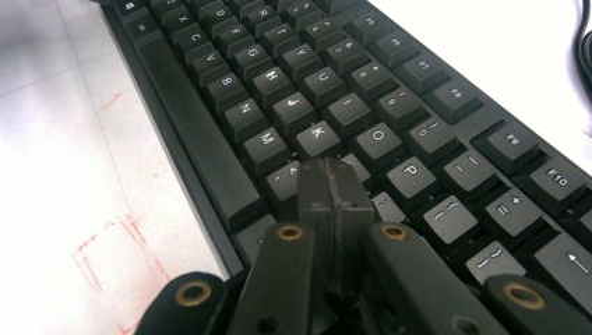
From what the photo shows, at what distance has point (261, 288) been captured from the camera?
0.054 m

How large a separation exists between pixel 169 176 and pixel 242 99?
0.160 feet

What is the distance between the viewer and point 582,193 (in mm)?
104

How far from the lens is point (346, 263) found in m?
0.076

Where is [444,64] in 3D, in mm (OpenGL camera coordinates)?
(68, 47, -136)

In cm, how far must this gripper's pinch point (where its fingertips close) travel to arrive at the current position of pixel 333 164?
2.3

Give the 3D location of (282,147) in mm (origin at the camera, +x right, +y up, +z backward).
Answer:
(-5, 8, -120)

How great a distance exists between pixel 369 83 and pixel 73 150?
0.146m

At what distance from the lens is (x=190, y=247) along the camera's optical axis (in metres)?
0.124

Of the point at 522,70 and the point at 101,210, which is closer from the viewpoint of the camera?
the point at 101,210

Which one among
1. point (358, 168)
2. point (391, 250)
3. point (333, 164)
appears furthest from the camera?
point (358, 168)

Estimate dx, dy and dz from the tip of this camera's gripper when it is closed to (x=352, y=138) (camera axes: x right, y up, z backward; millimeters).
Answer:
(14, 20, -8)

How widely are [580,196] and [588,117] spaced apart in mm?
66

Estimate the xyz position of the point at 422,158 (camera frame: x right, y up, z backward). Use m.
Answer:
(0.049, 0.004, -0.116)

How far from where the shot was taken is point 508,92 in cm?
15.3

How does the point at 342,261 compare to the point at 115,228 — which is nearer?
the point at 342,261

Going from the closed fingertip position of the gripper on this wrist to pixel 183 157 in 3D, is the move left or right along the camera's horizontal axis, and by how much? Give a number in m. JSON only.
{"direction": "left", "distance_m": 0.056}

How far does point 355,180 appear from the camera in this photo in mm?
84

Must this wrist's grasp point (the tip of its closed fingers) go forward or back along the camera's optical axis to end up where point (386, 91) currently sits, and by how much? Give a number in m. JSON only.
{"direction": "forward", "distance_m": 0.020}

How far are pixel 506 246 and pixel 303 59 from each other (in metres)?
0.109

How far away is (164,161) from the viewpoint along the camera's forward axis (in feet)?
0.472

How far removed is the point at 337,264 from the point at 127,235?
0.096 metres

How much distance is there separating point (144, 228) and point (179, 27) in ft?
0.347

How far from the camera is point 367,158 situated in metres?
0.116

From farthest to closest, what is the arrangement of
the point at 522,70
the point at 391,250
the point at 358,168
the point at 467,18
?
the point at 467,18, the point at 522,70, the point at 358,168, the point at 391,250

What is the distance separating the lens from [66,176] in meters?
0.142
